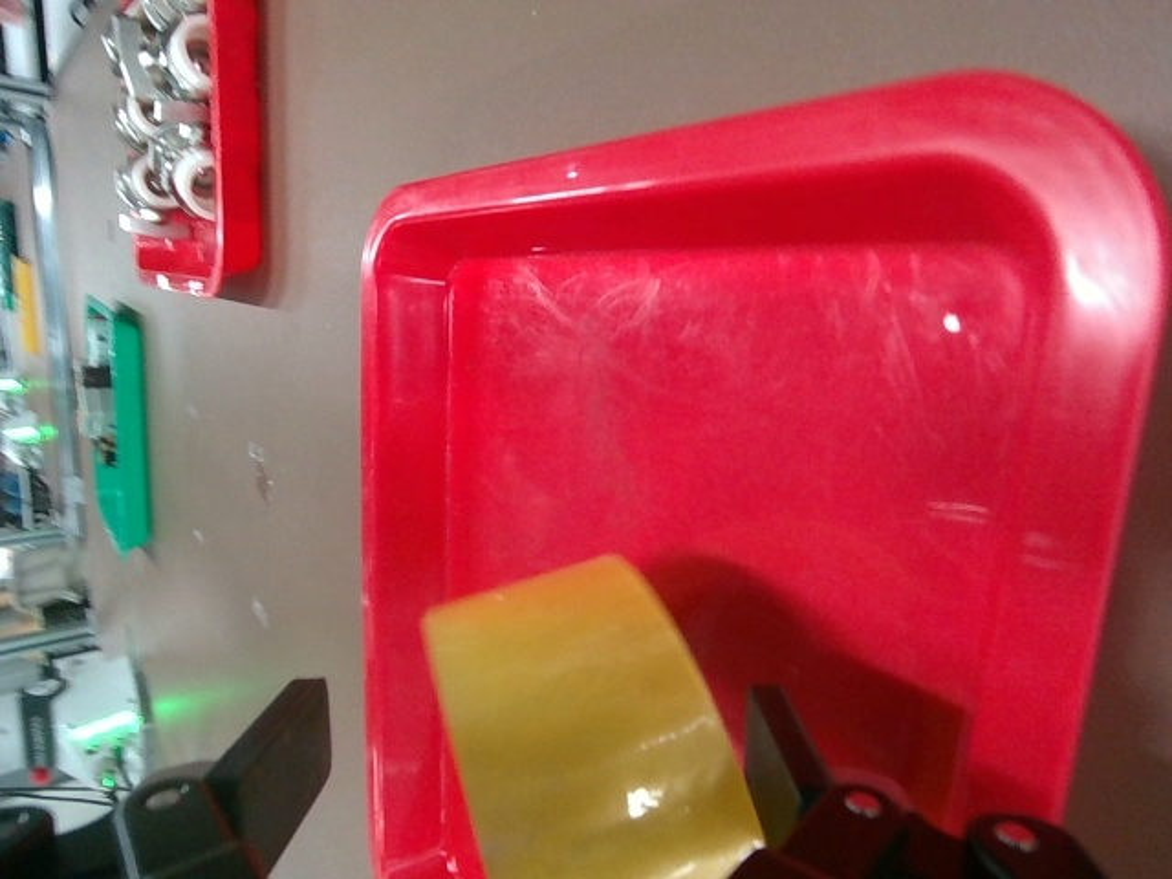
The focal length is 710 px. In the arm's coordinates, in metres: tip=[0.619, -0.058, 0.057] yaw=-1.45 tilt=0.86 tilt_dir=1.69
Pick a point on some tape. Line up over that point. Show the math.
Tape: at (586, 735)
Spot straight below the gripper: (543, 700)
Offset right in the image ≈ 0.021 m
Offset up in the image ≈ 0.002 m
Image right, in the arm's axes = (cos(yaw), sin(yaw)) = (cos(-1.45), sin(-1.45)) = (0.121, -0.993)
Image up, in the arm's axes = (-sin(yaw), cos(yaw)) = (0.993, 0.121)
Move = offset right * image right + offset up * image up = 0.021 * (0.121, -0.993) + 0.002 * (0.993, 0.121) = (0.005, -0.021) m
Target = tip + move = (0.619, -0.058) + (0.005, -0.021) = (0.624, -0.079) m
Length of the move = sqrt(0.005^2 + (-0.021)^2) = 0.022 m
Lined up before moving (within 0.02 m)? 0.022 >= 0.02, so no
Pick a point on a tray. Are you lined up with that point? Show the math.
Tray: at (770, 405)
Spot straight below the gripper: (543, 700)
Offset right in the image ≈ 0.021 m
Offset up in the image ≈ 0.067 m
Image right, in the arm's axes = (cos(yaw), sin(yaw)) = (cos(-1.45), sin(-1.45)) = (0.121, -0.993)
Image up, in the arm's axes = (-sin(yaw), cos(yaw)) = (0.993, 0.121)
Move = offset right * image right + offset up * image up = 0.021 * (0.121, -0.993) + 0.067 * (0.993, 0.121) = (0.069, -0.013) m
Target = tip + move = (0.619, -0.058) + (0.069, -0.013) = (0.688, -0.071) m
Length of the move = sqrt(0.069^2 + (-0.013)^2) = 0.070 m
Lined up (within 0.02 m)? 0.070 >= 0.02, so no
